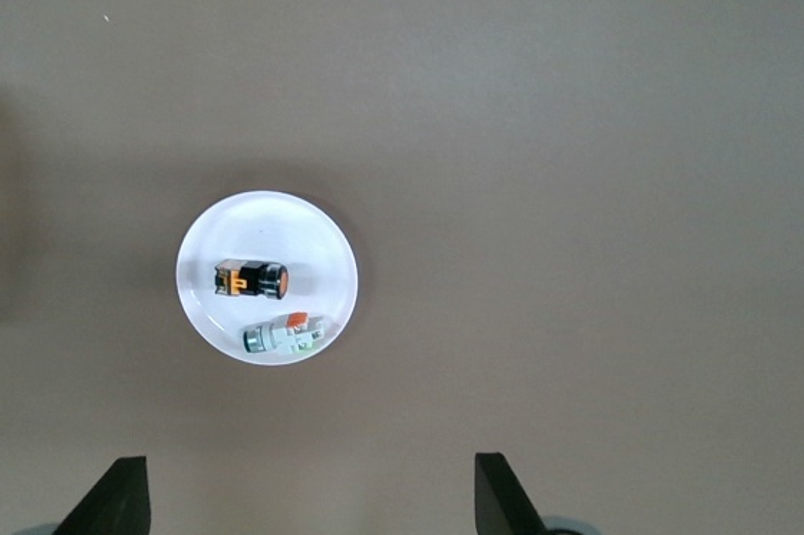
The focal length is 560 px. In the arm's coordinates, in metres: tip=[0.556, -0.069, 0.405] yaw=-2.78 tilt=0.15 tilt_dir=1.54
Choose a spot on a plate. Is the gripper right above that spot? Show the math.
Plate: at (253, 225)
Spot straight below the gripper: (355, 221)
Gap right in the image ≈ -0.103 m
Gap up in the image ≈ -0.003 m
Image right, in the arm's axes = (cos(yaw), sin(yaw)) = (cos(-2.78), sin(-2.78)) = (-0.935, -0.354)
Image up, in the arm's axes = (-sin(yaw), cos(yaw)) = (0.354, -0.935)
Move = gap right × image right + gap up × image up = -0.103 × (-0.935, -0.354) + (-0.003) × (0.354, -0.935) = (0.095, 0.039) m
Goal = tip + move = (0.556, -0.069) + (0.095, 0.039) = (0.651, -0.030) m
Length of the move = √(0.095² + 0.039²) = 0.103 m
Lined up (within 0.02 m)? 0.103 ≥ 0.02, so no
